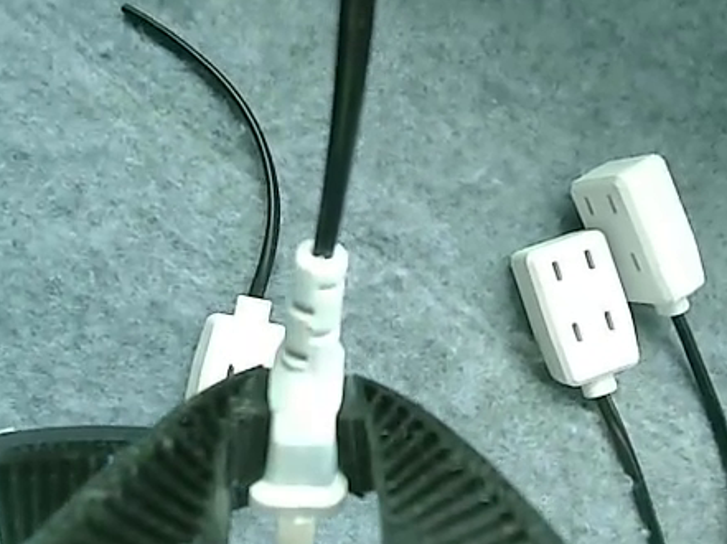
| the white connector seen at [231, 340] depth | 0.244 metres |
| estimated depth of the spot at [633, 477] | 0.268 metres |
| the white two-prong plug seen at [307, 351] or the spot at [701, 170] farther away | the spot at [701, 170] |
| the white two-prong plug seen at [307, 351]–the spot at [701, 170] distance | 0.228 metres |
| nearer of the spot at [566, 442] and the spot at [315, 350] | the spot at [315, 350] |
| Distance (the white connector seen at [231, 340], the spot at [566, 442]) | 0.124 metres |
